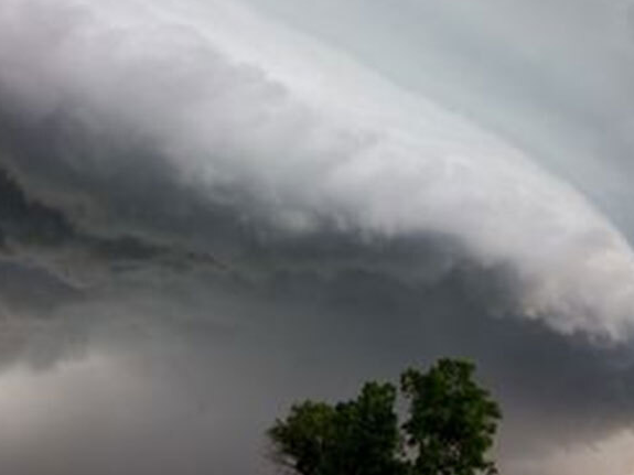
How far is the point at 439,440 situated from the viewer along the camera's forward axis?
65.7 meters

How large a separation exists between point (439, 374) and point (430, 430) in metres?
4.23

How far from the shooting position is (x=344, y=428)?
73.9m

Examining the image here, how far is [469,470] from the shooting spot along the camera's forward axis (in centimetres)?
6497

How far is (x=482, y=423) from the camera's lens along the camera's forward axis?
214ft

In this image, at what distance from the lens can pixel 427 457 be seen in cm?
6549

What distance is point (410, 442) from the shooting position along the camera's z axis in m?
67.0

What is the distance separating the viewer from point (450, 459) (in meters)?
65.4

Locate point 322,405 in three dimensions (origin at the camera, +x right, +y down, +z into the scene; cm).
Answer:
(47, 1472, 7690)

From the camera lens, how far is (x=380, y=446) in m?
70.0

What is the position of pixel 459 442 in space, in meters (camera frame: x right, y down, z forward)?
(10.39, 15.19, 65.38)

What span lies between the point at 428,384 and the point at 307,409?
1440 centimetres

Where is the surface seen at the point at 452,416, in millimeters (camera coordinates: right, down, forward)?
(9856, 13193, 65115)

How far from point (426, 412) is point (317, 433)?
13.0 m

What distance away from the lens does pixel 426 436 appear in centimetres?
6597
